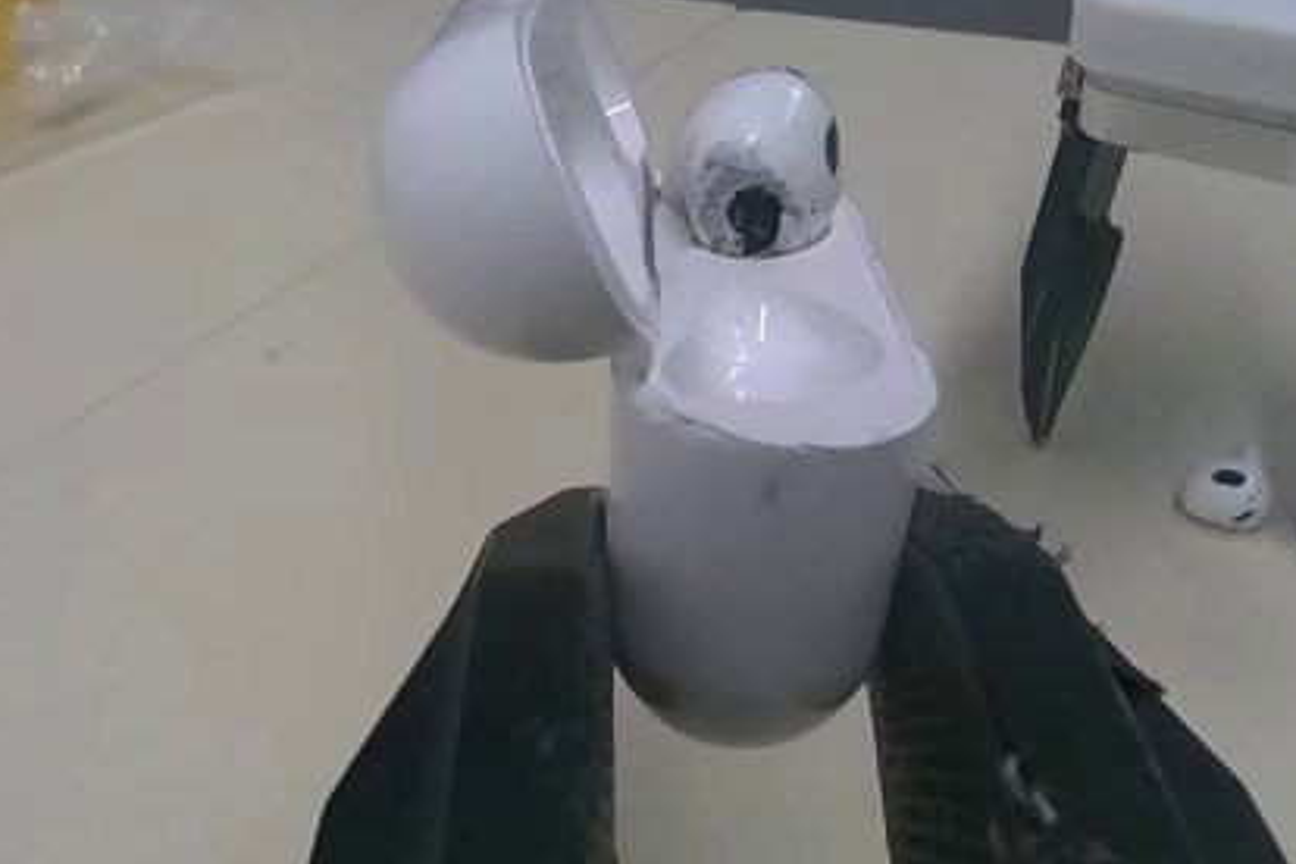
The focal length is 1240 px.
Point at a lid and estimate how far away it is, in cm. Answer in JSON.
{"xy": [514, 180], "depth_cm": 7.0}
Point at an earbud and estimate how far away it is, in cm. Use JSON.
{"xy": [765, 183], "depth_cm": 7.9}
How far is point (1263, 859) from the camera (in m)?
0.062
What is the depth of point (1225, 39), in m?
0.170
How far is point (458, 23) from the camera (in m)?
0.077
